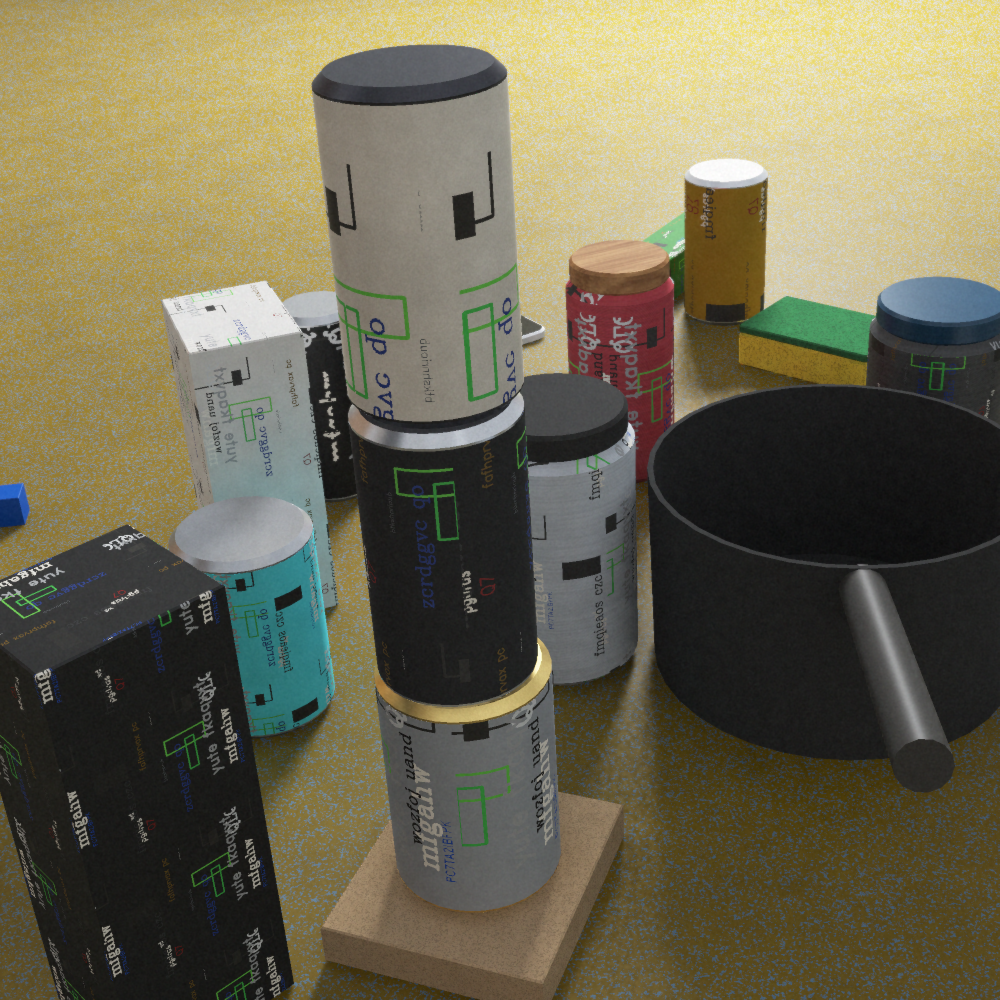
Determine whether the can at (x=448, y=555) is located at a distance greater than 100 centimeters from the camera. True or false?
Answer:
False
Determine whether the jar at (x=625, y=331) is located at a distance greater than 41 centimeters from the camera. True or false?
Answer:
True
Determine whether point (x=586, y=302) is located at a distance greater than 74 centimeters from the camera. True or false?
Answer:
True
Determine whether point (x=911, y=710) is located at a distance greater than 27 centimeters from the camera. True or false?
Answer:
True
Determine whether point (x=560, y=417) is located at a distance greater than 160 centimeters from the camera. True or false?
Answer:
False
